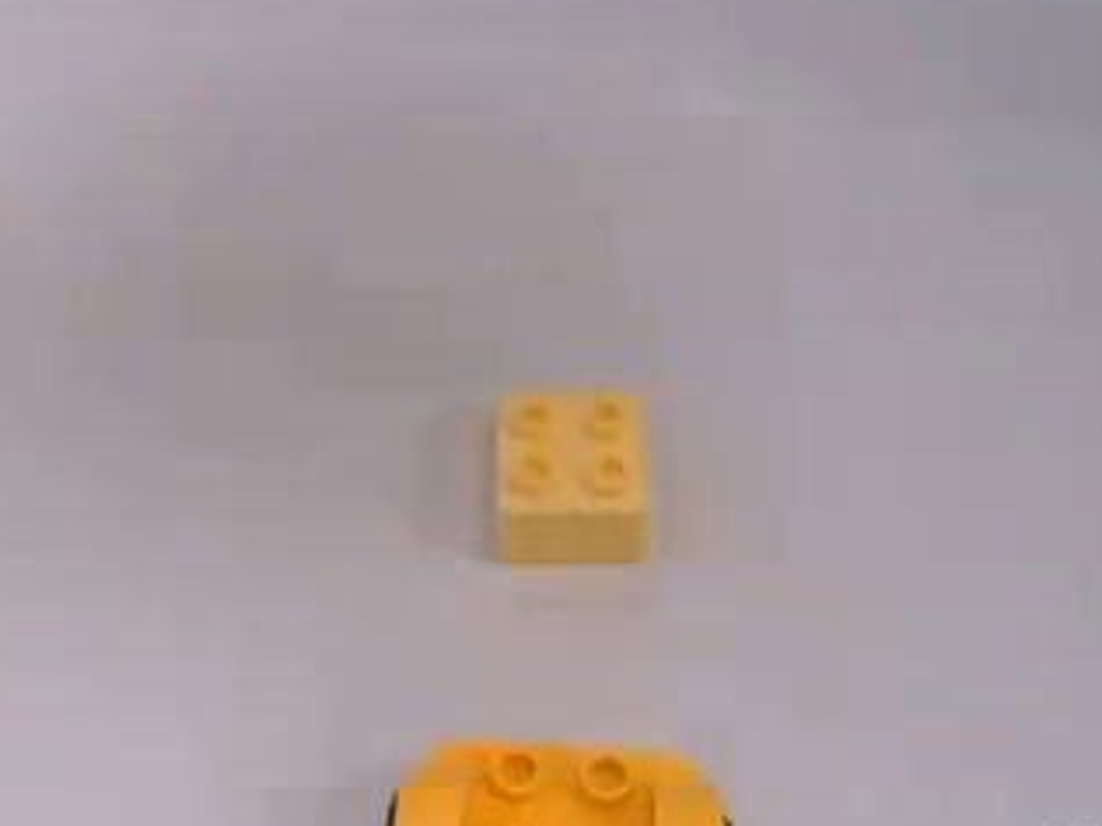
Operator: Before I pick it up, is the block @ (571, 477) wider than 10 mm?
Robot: Yes.
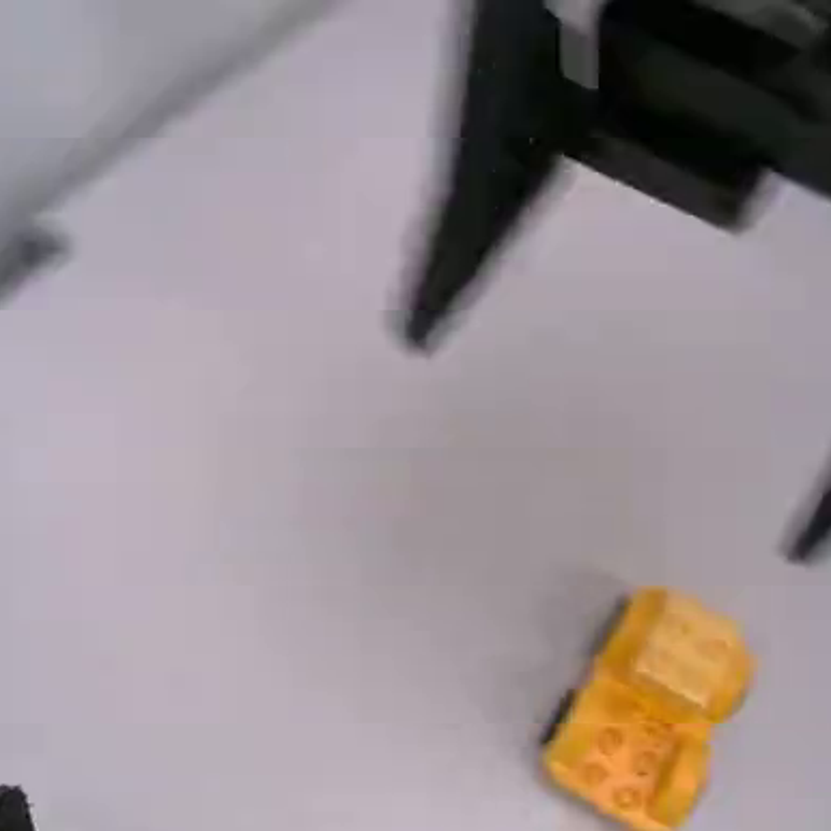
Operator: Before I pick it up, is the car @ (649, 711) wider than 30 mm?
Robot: Yes.
